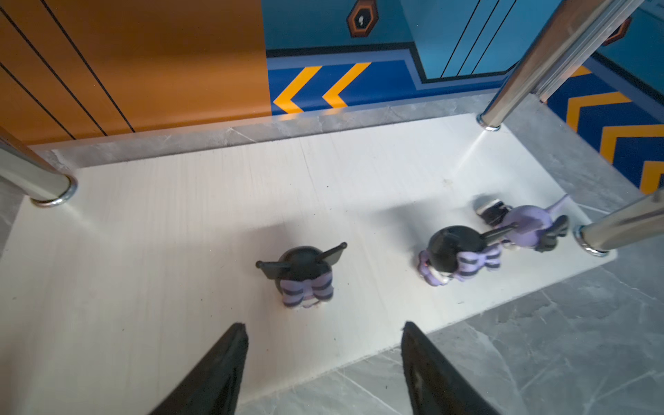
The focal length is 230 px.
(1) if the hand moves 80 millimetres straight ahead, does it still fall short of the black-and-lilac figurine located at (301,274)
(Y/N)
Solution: N
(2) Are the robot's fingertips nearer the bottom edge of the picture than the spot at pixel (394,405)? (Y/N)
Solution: N
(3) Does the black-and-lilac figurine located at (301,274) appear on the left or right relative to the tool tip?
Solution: left
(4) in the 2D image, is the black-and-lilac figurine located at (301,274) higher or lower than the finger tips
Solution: higher
